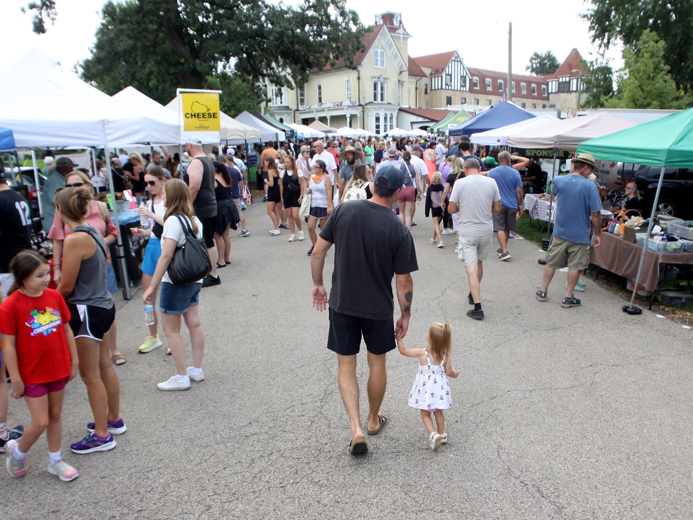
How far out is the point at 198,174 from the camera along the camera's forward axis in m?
6.96

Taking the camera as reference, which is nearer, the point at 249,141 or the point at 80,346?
the point at 80,346

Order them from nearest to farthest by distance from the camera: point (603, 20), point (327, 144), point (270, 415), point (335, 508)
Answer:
point (335, 508) → point (270, 415) → point (603, 20) → point (327, 144)

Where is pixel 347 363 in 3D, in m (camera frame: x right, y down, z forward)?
(0.01, 0.67, 3.25)

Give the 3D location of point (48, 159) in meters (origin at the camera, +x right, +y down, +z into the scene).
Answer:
(-6.97, -2.36, 12.23)

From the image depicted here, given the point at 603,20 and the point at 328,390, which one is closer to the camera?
the point at 328,390

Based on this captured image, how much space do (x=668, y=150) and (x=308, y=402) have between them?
496cm

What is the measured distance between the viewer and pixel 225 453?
3.36 metres

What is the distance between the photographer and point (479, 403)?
3919mm

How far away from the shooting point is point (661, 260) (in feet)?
19.5

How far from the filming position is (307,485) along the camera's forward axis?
3005 millimetres

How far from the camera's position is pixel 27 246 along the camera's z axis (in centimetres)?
457

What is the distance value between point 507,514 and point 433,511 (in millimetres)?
405

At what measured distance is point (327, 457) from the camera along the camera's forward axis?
3.28 meters

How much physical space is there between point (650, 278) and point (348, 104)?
156ft

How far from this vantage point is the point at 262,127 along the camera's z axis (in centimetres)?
2060

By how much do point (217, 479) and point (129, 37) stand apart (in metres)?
23.9

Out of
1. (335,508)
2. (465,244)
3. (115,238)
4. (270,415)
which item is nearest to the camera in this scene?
(335,508)

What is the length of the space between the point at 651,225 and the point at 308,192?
18.9ft

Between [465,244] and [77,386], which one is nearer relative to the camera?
[77,386]

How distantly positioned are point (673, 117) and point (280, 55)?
17329mm

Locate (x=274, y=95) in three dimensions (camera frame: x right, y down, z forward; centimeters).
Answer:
(-808, -1860, 5737)

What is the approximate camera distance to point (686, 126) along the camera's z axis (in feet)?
19.7
